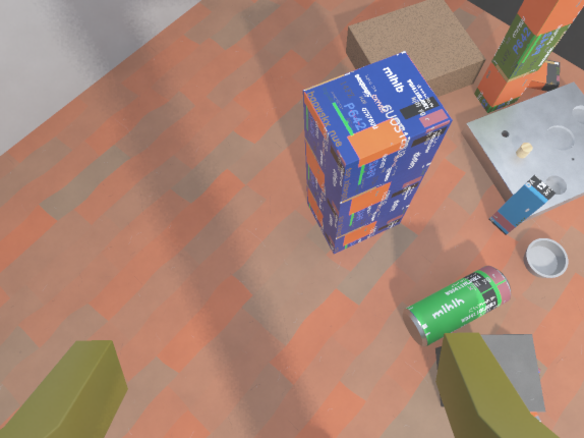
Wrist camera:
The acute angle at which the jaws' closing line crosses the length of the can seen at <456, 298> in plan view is 26°.
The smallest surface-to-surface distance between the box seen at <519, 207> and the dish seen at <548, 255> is 30 millimetres.
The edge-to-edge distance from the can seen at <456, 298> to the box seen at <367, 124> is 111 millimetres.
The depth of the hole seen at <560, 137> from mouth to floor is 4 millimetres.
